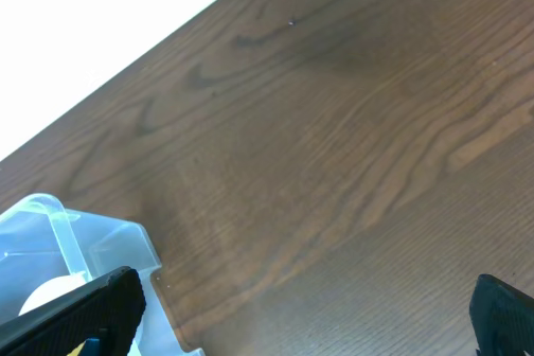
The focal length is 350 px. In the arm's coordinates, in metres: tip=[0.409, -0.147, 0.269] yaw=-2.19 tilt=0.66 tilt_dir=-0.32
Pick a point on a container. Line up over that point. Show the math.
Container: pixel (45, 243)
Going straight down, the gripper lands at: (359, 258)
Error right in the image ≈ -0.326 m
Error up in the image ≈ 0.011 m
Image right, in the arm's axes = (cos(yaw), sin(yaw)) = (cos(-2.19), sin(-2.19)) = (-0.580, -0.814)
Image up, in the arm's axes = (-sin(yaw), cos(yaw)) = (0.814, -0.580)
Move = error right * image right + error up * image up = -0.326 * (-0.580, -0.814) + 0.011 * (0.814, -0.580) = (0.198, 0.259) m
Target = tip + move = (0.409, -0.147) + (0.198, 0.259) = (0.607, 0.112) m
Distance to move = sqrt(0.198^2 + 0.259^2) = 0.326 m
Lined up before moving (within 0.02 m)? 0.326 >= 0.02, so no
